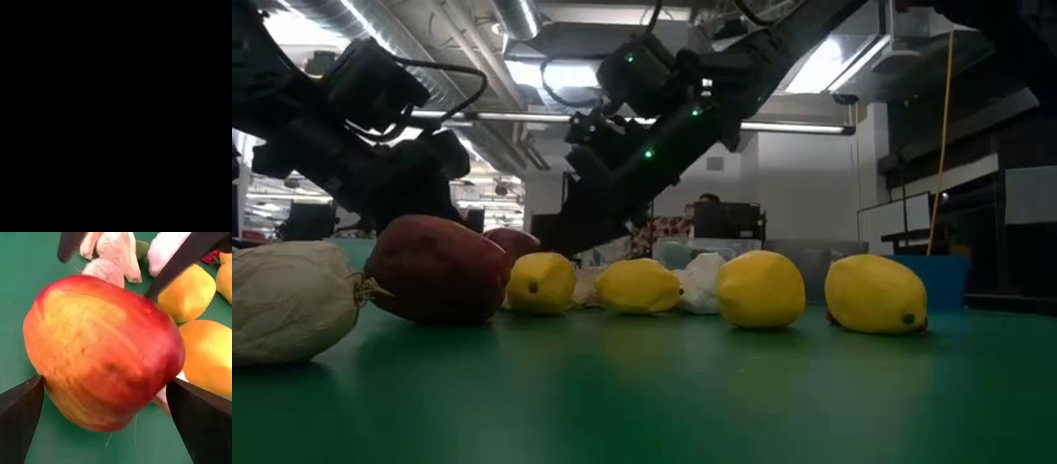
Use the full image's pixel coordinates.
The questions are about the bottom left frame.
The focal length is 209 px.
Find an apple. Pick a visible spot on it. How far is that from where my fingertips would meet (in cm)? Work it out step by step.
Where the fingertips would meet: at (106, 386), depth ≈ 11.0 cm
Apple: at (98, 348), depth ≈ 8.6 cm
Ahead = object depth − fingertip depth = 8.6 − 11.0 = -2.4 cm
Right of the fingertips ≈ -0.5 cm
Down from the fingertips ≈ -2.0 cm
Distance = √(ahead² + right² + down²) = √((-2.4)² + (-0.5)² + (-2.0)²) = 3.2 cm
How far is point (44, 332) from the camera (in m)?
0.10
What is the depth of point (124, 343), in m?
0.08
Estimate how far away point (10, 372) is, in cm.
13.6
